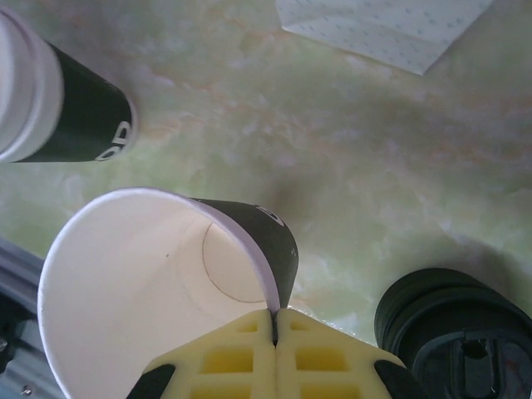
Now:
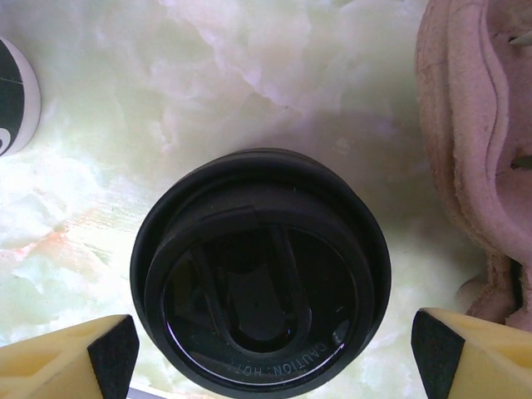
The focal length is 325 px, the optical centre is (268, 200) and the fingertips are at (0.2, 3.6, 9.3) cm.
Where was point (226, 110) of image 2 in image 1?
[425, 242]
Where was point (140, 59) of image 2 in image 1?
[375, 204]
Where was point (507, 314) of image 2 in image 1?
out of view
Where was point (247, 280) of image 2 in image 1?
[476, 362]
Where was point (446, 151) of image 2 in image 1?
out of view
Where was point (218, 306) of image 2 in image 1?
[456, 374]
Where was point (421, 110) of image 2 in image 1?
out of view
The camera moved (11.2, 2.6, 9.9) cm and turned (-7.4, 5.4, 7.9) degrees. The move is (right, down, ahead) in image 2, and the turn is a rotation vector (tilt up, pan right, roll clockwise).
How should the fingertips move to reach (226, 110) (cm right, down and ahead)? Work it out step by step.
Same point in image 1: (425, 242)
Lens distortion: small
Without the rotation = (425, 242) rotated by (7.4, -5.4, -7.9) degrees = (389, 180)
Shift in x = 389 - 226 = 163 px
Pixels from centre = 389 - 268 = 121 px
Depth = (focal length × move right - pixels from centre × move ahead) / shift = (325 × 11.2 - 121 × 9.9) / 163 = (3640 - 1197.9) / 163 = 2442.1 / 163 = 15.0 cm
Right of the camera = (x - centre x) × depth / focal length = (226 - 268) × 15.0 / 325 = -1.9 cm
Down from the camera = (y - centre y) × depth / focal length = (110 - 200) × 15.0 / 325 = -4.2 cm
Offset = (right, down, depth) - fingertips = (-1.9, -4.2, 15.0) - (0.2, 3.6, 9.3) = (-2.1, -7.8, 5.7) cm
If I closed now, would that point be between the fingertips? no
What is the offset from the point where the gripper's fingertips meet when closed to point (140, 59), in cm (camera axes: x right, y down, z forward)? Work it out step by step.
Same point in image 1: (375, 204)
Lens distortion: small
Without the rotation = (375, 204) rotated by (7.4, -5.4, -7.9) degrees = (340, 150)
Shift in x = 340 - 140 = 200 px
Pixels from centre = 340 - 268 = 72 px
Depth = (focal length × move right - pixels from centre × move ahead) / shift = (325 × 11.2 - 72 × 9.9) / 200 = (3640 - 712.8) / 200 = 2927.2 / 200 = 14.6 cm
Right of the camera = (x - centre x) × depth / focal length = (140 - 268) × 14.6 / 325 = -5.8 cm
Down from the camera = (y - centre y) × depth / focal length = (59 - 200) × 14.6 / 325 = -6.3 cm
Offset = (right, down, depth) - fingertips = (-5.8, -6.3, 14.6) - (0.2, 3.6, 9.3) = (-6.0, -9.9, 5.3) cm
If I closed now, would that point be between the fingertips? no
